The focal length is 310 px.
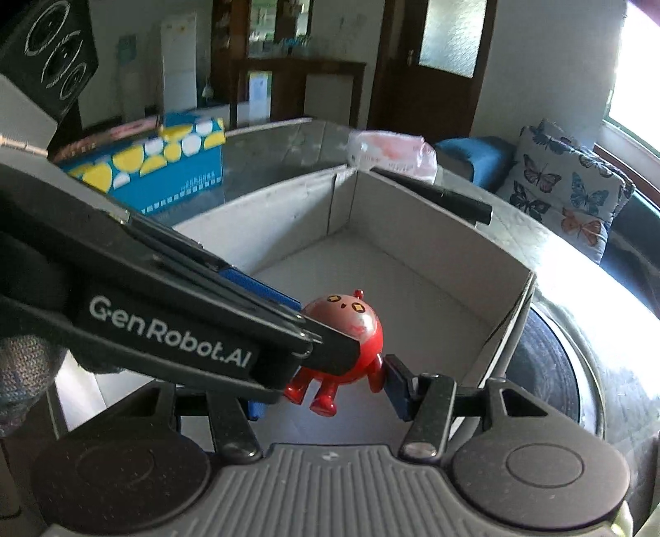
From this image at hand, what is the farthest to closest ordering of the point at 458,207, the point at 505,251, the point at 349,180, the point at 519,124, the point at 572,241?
the point at 519,124, the point at 572,241, the point at 458,207, the point at 349,180, the point at 505,251

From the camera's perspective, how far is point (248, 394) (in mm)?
63

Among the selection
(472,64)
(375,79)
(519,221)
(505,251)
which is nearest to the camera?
(505,251)

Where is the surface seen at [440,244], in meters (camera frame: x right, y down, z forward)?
(0.093, -0.035, 0.248)

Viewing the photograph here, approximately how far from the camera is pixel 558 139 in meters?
1.125

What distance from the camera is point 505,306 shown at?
21.9cm

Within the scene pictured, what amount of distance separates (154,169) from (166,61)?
160.05 inches

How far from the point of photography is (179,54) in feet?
8.893

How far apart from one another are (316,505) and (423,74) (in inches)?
101.45

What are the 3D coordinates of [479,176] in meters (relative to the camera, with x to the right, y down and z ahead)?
(0.622, -0.458, 1.123)

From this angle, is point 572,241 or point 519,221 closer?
point 519,221

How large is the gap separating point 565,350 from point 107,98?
489.5cm

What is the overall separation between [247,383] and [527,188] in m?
1.568

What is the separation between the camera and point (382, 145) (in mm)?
392

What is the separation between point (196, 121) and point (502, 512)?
413 millimetres

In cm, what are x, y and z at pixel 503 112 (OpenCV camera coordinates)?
(105.8, -106.2, 143.5)

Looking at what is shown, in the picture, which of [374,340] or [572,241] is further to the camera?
[572,241]

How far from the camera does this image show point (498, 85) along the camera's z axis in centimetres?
137.4

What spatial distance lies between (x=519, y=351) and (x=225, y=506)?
0.269 m

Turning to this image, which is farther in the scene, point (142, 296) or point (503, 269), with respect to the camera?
point (503, 269)

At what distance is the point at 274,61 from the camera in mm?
1849

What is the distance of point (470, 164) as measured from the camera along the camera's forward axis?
1.048 meters

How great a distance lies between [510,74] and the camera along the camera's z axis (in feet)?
4.183
